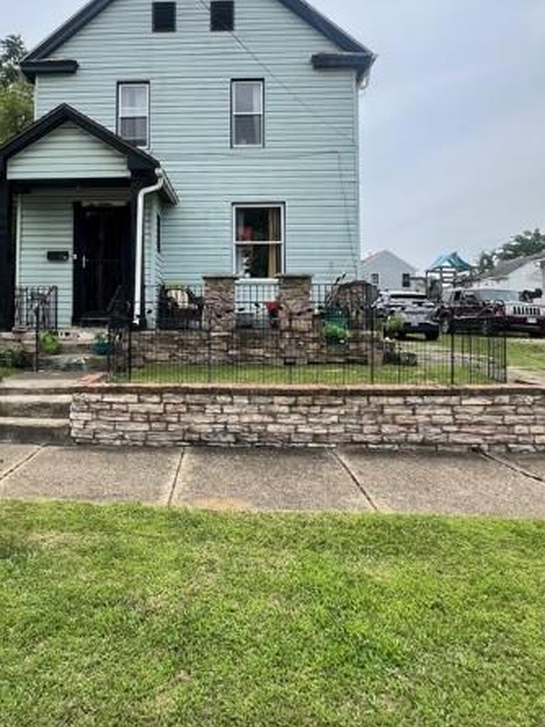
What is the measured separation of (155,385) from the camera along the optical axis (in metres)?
6.03

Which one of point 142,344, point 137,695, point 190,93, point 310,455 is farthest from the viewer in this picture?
point 190,93

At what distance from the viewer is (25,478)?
4.79 metres

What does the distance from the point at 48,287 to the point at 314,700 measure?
10245 mm

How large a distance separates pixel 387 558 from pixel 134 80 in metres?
12.0

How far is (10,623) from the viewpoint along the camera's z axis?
8.62 ft

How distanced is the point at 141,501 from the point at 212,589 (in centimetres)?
150

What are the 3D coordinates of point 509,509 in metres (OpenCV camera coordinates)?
(1.76, 1.06, 4.63)

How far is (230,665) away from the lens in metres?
2.47

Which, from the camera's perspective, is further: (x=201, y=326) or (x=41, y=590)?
(x=201, y=326)

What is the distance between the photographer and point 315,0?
12.3 metres

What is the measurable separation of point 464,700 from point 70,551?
86.1 inches

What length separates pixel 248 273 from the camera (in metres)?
12.6

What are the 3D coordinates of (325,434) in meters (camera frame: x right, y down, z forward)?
(0.53, 0.71, 6.16)

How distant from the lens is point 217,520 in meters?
4.01

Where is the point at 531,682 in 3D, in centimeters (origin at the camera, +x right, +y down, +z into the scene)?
(101, 125, 254)

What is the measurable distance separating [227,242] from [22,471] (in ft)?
27.2

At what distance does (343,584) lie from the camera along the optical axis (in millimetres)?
3192

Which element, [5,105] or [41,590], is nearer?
[41,590]

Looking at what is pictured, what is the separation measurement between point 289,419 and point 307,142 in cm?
843

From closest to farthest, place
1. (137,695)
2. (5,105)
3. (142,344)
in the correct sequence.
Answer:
1. (137,695)
2. (142,344)
3. (5,105)

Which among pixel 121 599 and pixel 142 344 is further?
pixel 142 344

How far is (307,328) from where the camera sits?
9146 mm
